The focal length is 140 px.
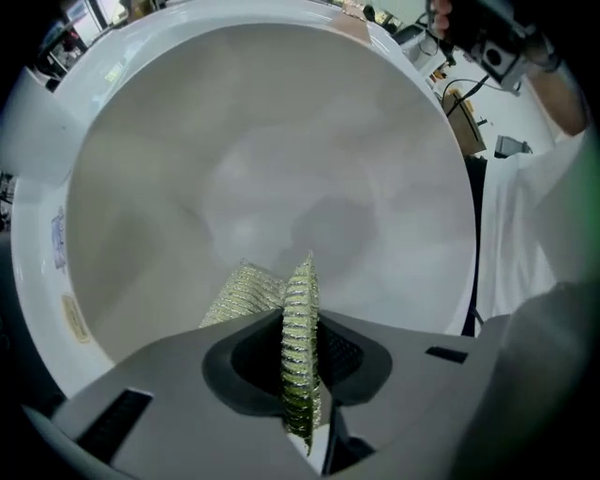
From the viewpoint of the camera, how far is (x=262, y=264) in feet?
0.46

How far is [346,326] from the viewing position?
0.239ft

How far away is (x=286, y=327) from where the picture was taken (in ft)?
0.28

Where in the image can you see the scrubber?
[239, 294]

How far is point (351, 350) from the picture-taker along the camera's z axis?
0.189ft

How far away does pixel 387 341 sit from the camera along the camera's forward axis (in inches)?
2.03

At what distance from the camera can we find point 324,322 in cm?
8.1
